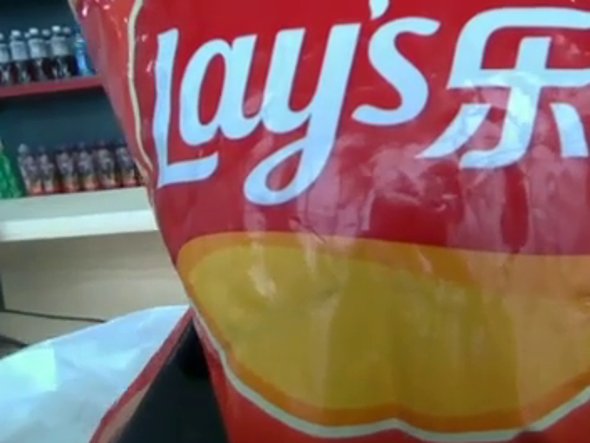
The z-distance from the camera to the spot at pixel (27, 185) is 1.91 m.
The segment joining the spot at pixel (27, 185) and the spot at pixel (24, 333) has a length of 1.39 m.
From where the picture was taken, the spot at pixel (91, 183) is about 1.89 m away.
